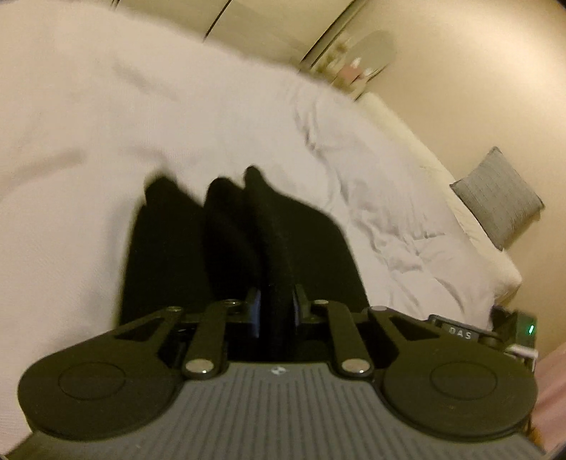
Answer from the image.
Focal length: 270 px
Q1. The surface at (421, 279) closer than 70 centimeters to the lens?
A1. yes

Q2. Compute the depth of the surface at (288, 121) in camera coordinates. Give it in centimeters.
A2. 73.4 centimeters

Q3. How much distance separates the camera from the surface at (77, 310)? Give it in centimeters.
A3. 13.5 centimeters

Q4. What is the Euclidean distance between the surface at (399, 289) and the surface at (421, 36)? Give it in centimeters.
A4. 198.2 centimeters

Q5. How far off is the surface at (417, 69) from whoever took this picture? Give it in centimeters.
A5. 144.1 centimeters

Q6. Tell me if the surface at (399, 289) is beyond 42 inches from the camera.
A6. no

